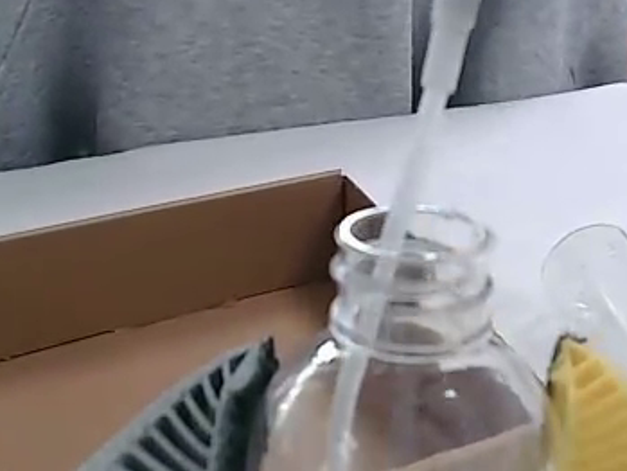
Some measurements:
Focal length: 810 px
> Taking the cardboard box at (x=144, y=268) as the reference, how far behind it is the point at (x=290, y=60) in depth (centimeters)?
About 14.7 centimeters.
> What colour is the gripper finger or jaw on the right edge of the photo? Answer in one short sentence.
It is yellow.
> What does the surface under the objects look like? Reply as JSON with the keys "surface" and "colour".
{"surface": "flat tabletop or similar surface", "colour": "white"}
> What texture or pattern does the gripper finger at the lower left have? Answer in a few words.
Ridged, with parallel ribs
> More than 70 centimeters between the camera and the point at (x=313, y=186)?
No.
